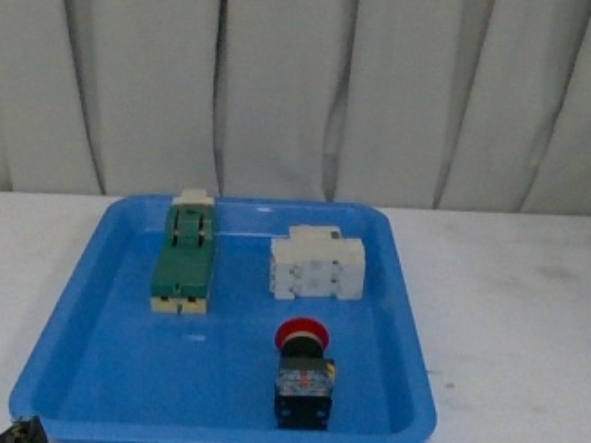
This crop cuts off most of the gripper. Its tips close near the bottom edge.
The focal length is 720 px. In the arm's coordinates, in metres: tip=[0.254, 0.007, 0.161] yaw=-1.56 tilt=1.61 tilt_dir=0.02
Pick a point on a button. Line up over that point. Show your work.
Button: at (300, 371)
Where the gripper would land: below the picture
Error right in the picture ≈ 0.022 m
Error up in the picture ≈ 0.309 m
Picture right, in the arm's axes = (cos(yaw), sin(yaw)) = (cos(-1.56), sin(-1.56)) = (0.011, -1.000)
Picture up, in the arm's axes = (-sin(yaw), cos(yaw)) = (1.000, 0.011)
Move = error right × picture right + error up × picture up = 0.022 × (0.011, -1.000) + 0.309 × (1.000, 0.011) = (0.309, -0.019) m
New position = tip + move = (0.254, 0.007) + (0.309, -0.019) = (0.563, -0.012) m
Distance to move = √(0.309² + (-0.019)²) = 0.310 m
Lined up before moving (within 0.02 m)? 0.310 ≥ 0.02, so no
